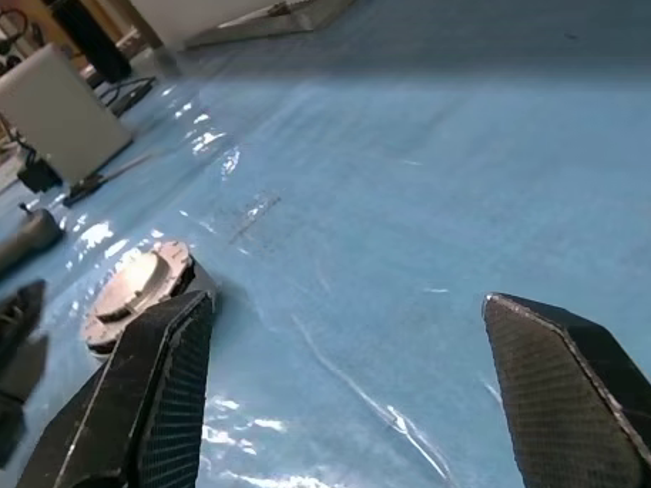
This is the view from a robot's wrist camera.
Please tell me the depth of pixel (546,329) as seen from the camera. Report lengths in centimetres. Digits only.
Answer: 8.3
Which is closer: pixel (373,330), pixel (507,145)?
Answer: pixel (373,330)
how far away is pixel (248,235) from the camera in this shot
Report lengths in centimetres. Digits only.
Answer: 40.3
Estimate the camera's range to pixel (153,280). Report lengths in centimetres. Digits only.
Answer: 32.6
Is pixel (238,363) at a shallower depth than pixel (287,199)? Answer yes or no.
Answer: Yes
